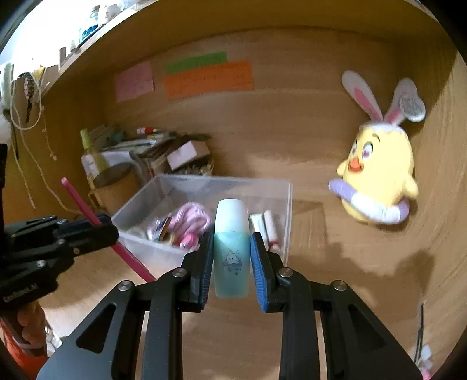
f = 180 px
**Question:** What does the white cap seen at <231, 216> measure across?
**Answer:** approximately 0.9 inches

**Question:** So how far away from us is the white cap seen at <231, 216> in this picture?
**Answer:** approximately 5.1 inches

